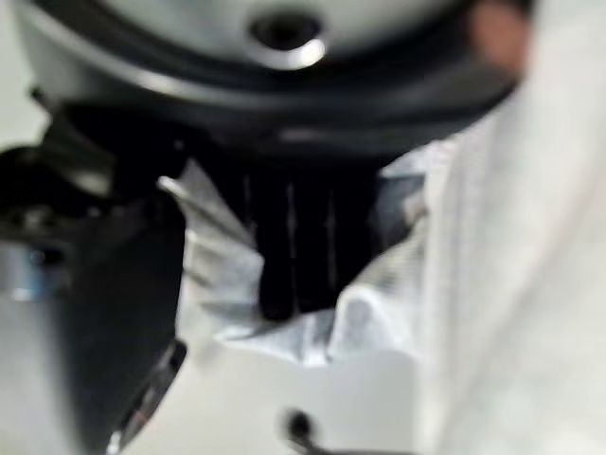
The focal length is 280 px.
* **which nearer the surface at column 329, row 136 or the surface at column 240, row 221:** The surface at column 329, row 136
* **range the surface at column 240, row 221 to the surface at column 153, row 363:** 2 inches
* **the surface at column 428, row 220 camera depth:** 3 inches
* **the surface at column 385, row 160 distance from viewpoint:** 3 inches
* **depth of the surface at column 330, row 156:** 3 inches
* **the surface at column 301, row 318 z distance from camera:** 4 inches
